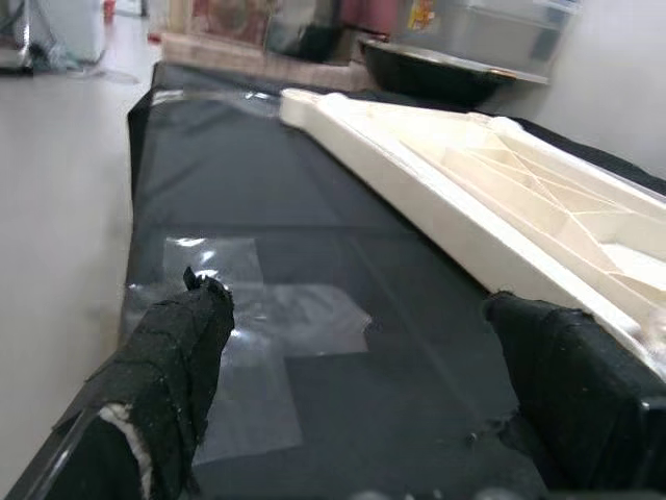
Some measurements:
Q: Camera-to-point at (635, 214) range? No need to be exact. Reply in plain English.
A: Approximately 401 millimetres.
Q: How far does the camera sit from the point at (319, 232)? No need to be exact. Reply in plain English.
A: It's about 281 millimetres away.
Q: What's the camera's distance to the point at (284, 82)? No need to be exact. Reply in plain English.
A: That's 697 millimetres.
Q: Distance of the point at (278, 144) from the lens? No need to be exact. Reply in plain English.
A: It's about 419 millimetres away.
Q: Where along the depth axis is the point at (215, 236), counting from the camera? No need to be exact. Reply in plain English.
A: It's roughly 247 millimetres from the lens.
Q: The point at (284, 248): how much farther than the point at (275, 444)? No need to be exact. Reply in plain English.
A: The gap is 110 millimetres.
Q: Estimate the true distance between the point at (278, 144) and the point at (275, 444). No need to be exact. Reply in plain English.
A: approx 326 millimetres
